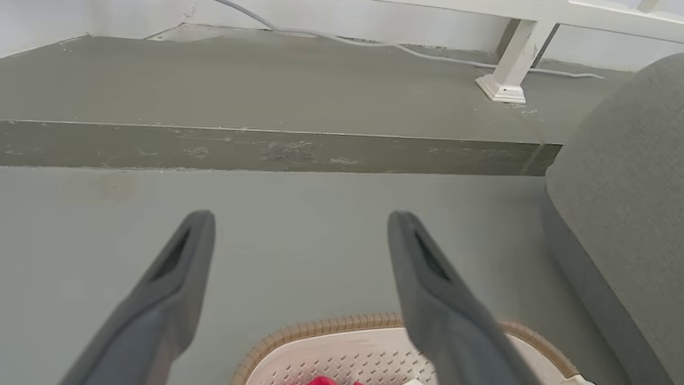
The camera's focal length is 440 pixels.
Q: Compare the depth of the spot at <88, 276> and the spot at <574, 18>. Which is farther?
A: the spot at <574, 18>
Q: Okay, the spot at <27, 373> versus the spot at <155, 148>: which one's closer to the camera?
A: the spot at <27, 373>
Q: I wonder if the spot at <131, 220> is further away from the camera than the spot at <236, 147>. (yes/no)
A: no
Q: depth of the spot at <368, 276>
No need to be exact.
A: 55 centimetres
